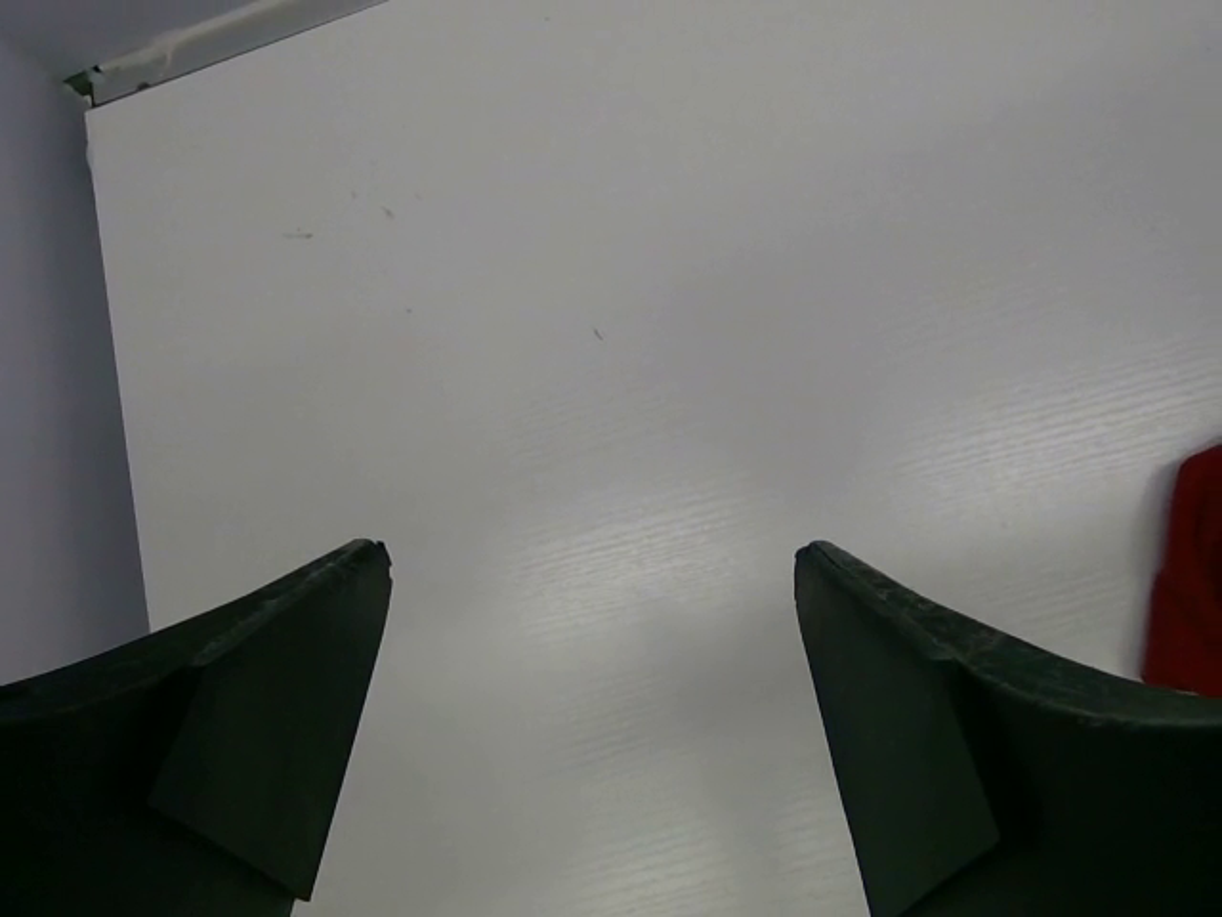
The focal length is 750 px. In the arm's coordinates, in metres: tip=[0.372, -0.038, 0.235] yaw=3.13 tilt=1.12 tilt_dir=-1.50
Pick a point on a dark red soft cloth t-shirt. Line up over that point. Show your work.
Dark red soft cloth t-shirt: at (1186, 602)
Going straight down, the gripper lands at: (685, 599)
Gap right in the picture ≈ 0.212 m
Gap up in the picture ≈ -0.006 m
Picture right, in the arm's axes = (cos(yaw), sin(yaw)) = (cos(3.13), sin(3.13)) = (-1.000, 0.012)
Picture up, in the arm's axes = (-sin(yaw), cos(yaw)) = (-0.012, -1.000)
Move = gap right · picture right + gap up · picture up = 0.212 · (-1.000, 0.012) + (-0.006) · (-0.012, -1.000) = (-0.212, 0.009) m
New position = tip + move = (0.372, -0.038) + (-0.212, 0.009) = (0.160, -0.029) m
Length of the move = √((-0.212)² + 0.009²) = 0.212 m
Lined up to begin with (within 0.02 m)? 0.212 ≥ 0.02, so no
